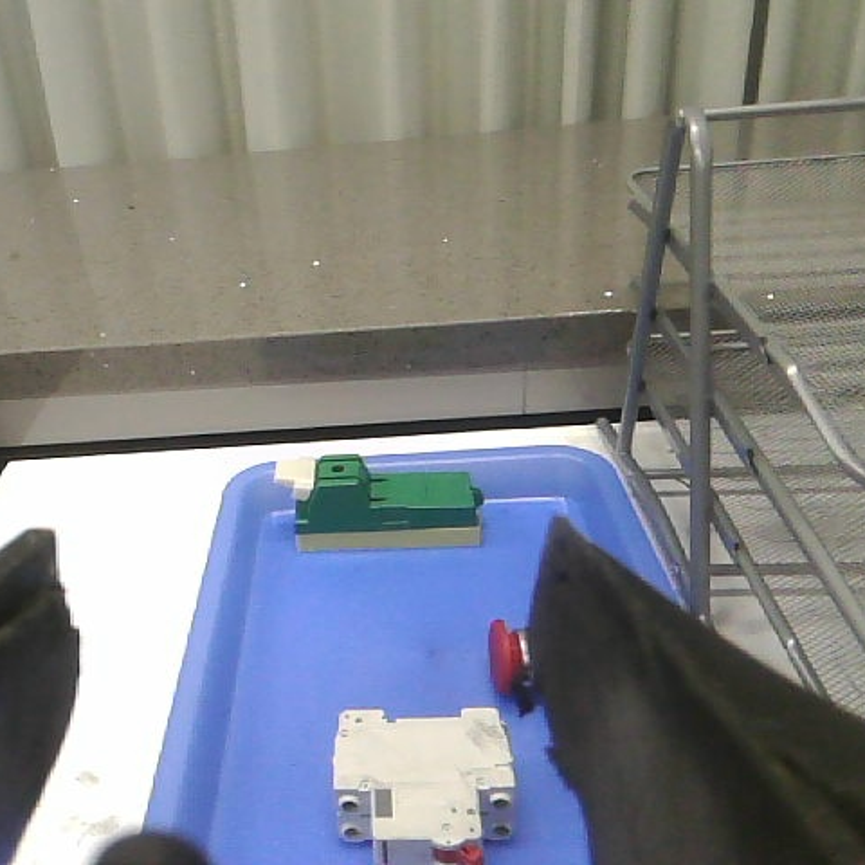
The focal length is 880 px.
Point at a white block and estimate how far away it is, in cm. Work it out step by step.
Position in the image: (426, 772)
Endpoints: (334, 788), (516, 785)
Apparent size = √((516 - 334)² + (788 - 785)²) = 182 px
True size ≈ 7.6 cm
Distance = focal length × true size / apparent size = 880 × 7.6 / 182 = 36.7 cm
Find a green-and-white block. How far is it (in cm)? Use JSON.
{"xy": [388, 509], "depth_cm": 56.0}
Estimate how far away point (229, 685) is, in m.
0.477
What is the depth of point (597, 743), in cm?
9.5
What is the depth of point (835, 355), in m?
0.424
